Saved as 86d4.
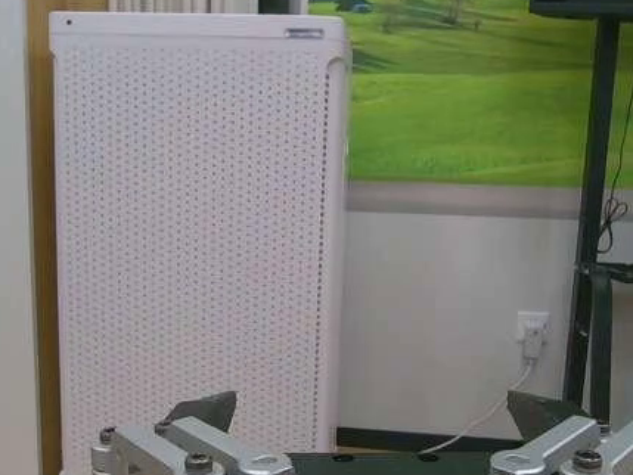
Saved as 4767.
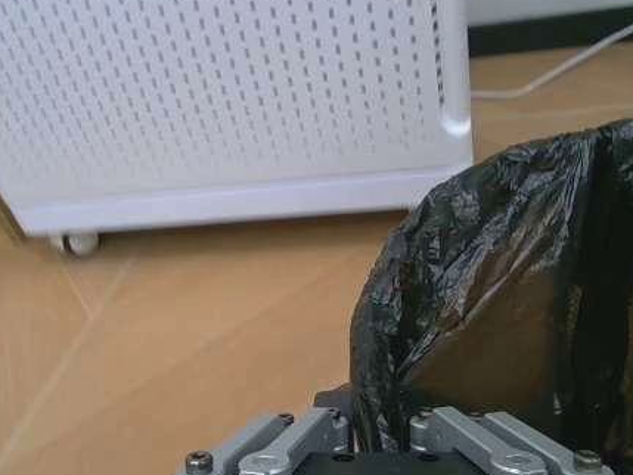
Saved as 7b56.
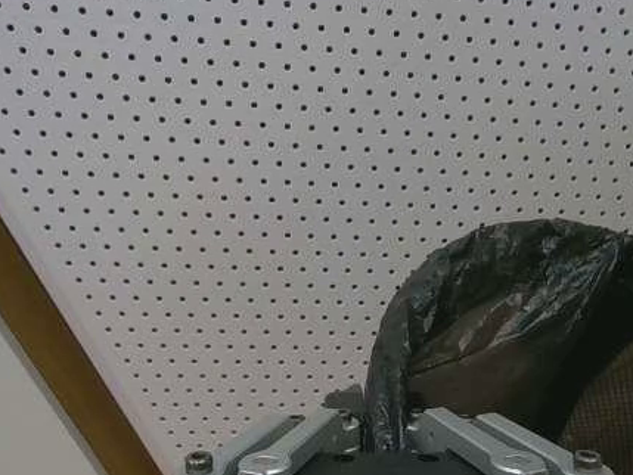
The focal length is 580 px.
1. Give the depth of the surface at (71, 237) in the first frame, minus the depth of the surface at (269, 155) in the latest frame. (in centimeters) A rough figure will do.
73 centimeters
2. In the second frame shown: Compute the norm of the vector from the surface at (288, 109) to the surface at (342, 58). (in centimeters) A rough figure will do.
8 centimeters
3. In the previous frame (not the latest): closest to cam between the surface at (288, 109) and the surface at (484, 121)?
the surface at (288, 109)
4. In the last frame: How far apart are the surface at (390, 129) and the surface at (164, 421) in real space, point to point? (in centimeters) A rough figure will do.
33 centimeters
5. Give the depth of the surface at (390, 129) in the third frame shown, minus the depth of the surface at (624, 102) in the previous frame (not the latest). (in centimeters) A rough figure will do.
-35 centimeters
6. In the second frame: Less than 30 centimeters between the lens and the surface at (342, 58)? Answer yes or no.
no
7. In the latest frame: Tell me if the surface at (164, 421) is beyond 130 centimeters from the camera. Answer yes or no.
no
